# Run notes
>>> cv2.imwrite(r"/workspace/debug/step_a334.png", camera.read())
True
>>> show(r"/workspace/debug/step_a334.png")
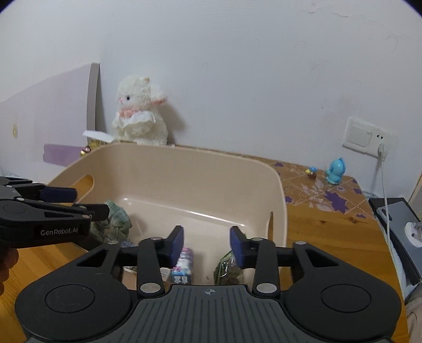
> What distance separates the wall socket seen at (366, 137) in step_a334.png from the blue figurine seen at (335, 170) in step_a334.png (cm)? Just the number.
16.3
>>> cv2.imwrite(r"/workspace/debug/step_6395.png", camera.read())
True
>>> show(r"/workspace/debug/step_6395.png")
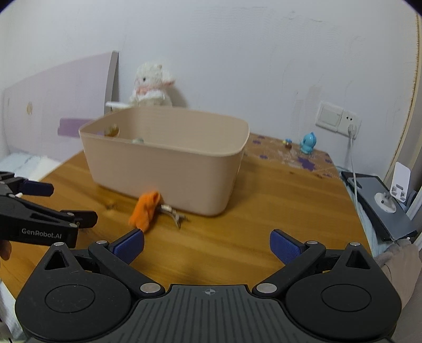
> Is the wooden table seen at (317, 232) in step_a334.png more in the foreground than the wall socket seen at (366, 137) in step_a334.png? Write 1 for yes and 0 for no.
1
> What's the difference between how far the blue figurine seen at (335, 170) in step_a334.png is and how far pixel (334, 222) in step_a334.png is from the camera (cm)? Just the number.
10.0
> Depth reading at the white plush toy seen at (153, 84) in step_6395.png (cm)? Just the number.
57.6
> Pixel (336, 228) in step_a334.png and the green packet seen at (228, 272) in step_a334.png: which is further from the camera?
pixel (336, 228) in step_a334.png
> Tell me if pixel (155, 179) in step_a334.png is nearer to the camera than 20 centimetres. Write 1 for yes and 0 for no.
0
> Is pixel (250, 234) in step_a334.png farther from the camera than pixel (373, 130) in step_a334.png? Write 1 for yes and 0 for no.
0
